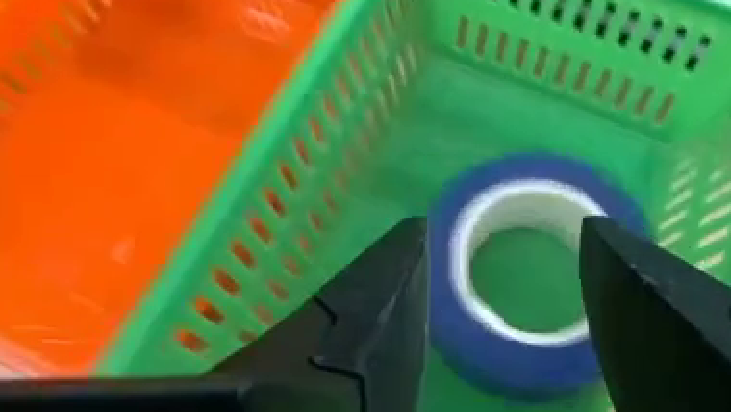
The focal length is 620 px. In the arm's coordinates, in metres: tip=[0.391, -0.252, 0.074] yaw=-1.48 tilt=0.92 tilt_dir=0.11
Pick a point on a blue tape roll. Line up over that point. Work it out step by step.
Blue tape roll: at (524, 266)
Spot straight below the gripper: (503, 322)
Error right in the picture ~ 0.008 m
Error up in the picture ~ 0.021 m
Picture right, in the arm's axes = (cos(yaw), sin(yaw)) = (cos(-1.48), sin(-1.48)) = (0.091, -0.996)
Picture up, in the arm's axes = (-sin(yaw), cos(yaw)) = (0.996, 0.091)
Move = error right * picture right + error up * picture up = 0.008 * (0.091, -0.996) + 0.021 * (0.996, 0.091) = (0.022, -0.006) m
Goal = tip + move = (0.391, -0.252) + (0.022, -0.006) = (0.413, -0.258) m
Length of the move = sqrt(0.022**2 + (-0.006)**2) = 0.023 m
Lined up to begin with (within 0.02 m)? 0.023 >= 0.02, so no
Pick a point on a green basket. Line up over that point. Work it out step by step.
Green basket: at (703, 47)
Spot straight below the gripper: (503, 322)
Error right in the picture ~ 0.056 m
Error up in the picture ~ 0.068 m
Picture right, in the arm's axes = (cos(yaw), sin(yaw)) = (cos(-1.48), sin(-1.48)) = (0.091, -0.996)
Picture up, in the arm's axes = (-sin(yaw), cos(yaw)) = (0.996, 0.091)
Move = error right * picture right + error up * picture up = 0.056 * (0.091, -0.996) + 0.068 * (0.996, 0.091) = (0.073, -0.050) m
Goal = tip + move = (0.391, -0.252) + (0.073, -0.050) = (0.464, -0.302) m
Length of the move = sqrt(0.073**2 + (-0.050)**2) = 0.088 m
Lined up to begin with (within 0.02 m)? 0.088 >= 0.02, so no
